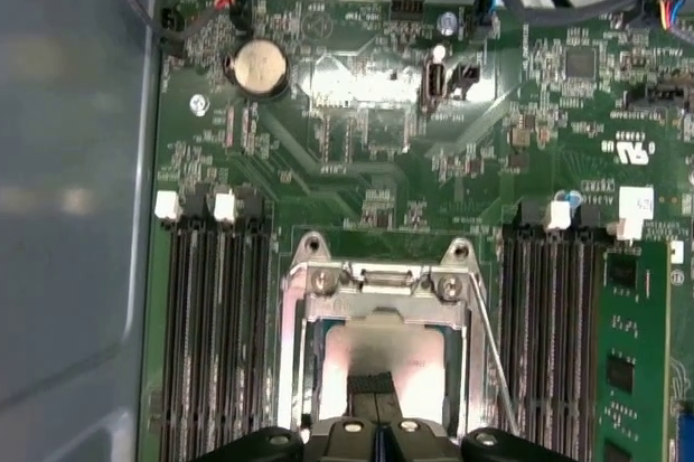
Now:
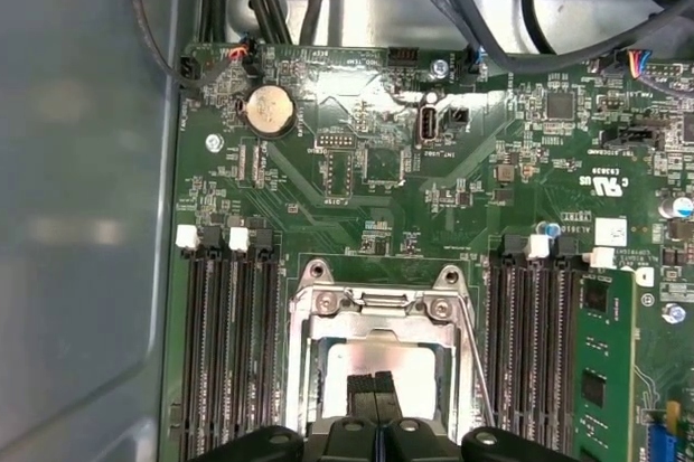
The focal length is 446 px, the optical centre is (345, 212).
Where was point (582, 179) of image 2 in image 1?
[604, 145]
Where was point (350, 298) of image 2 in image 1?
[349, 275]
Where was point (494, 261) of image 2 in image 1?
[508, 233]
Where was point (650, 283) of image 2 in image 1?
[680, 259]
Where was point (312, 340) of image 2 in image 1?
[308, 322]
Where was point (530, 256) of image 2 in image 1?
[549, 227]
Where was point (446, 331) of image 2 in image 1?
[455, 311]
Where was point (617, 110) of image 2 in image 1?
[643, 68]
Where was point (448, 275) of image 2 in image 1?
[457, 250]
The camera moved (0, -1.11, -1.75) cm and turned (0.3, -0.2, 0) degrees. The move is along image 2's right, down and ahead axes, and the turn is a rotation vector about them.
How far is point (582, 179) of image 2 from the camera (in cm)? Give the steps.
Same point in image 1: (604, 145)
Lens distortion: small
With the camera's turn undone = (604, 145) rotated by (-0.3, 0.2, 0) degrees = (606, 147)
Shift in y = 147 − 179 = -32 px
Pixels from centre = 147 − 212 = -65 px
Depth = (focal length × move down − pixels from centre × move ahead) ÷ shift = (446 × (-1.11) − (-65) × (-1.75)) ÷ (-32) = (-495.06 − 113.75) ÷ (-32) = -608.81 ÷ (-32) = 19.0 cm
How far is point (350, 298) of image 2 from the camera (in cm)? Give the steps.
Same point in image 1: (349, 275)
Lens distortion: small
With the camera's turn undone = (349, 275) rotated by (-0.3, 0.2, 0) degrees = (351, 277)
Shift in y = 277 − 298 = -21 px
Pixels from centre = 277 − 212 = 65 px
Depth = (focal length × move down − pixels from centre × move ahead) ÷ shift = (446 × (-1.11) − 65 × (-1.75)) ÷ (-21) = (-495.06 − (-113.75)) ÷ (-21) = -381.31 ÷ (-21) = 18.2 cm
